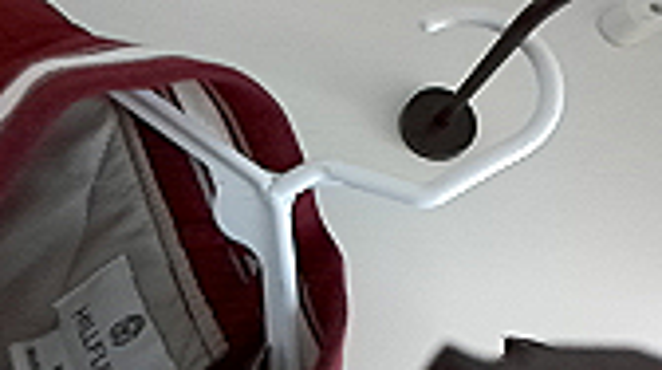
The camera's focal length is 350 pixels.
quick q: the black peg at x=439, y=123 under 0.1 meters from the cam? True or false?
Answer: false
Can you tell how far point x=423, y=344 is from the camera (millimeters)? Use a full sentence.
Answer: Point x=423, y=344 sits 204 millimeters from the camera.
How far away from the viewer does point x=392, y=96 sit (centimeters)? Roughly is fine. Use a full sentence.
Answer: Seen from the camera, point x=392, y=96 lies at a depth of 23 centimeters.
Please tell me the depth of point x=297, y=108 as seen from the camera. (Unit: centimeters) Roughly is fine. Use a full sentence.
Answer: Looking through the camera, point x=297, y=108 is about 23 centimeters away.
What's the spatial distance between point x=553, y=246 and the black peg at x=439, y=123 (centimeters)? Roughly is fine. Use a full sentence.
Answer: Point x=553, y=246 and the black peg at x=439, y=123 are 10 centimeters apart.
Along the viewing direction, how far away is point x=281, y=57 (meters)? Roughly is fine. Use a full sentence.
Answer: Point x=281, y=57 lies at roughly 0.23 meters from the camera.
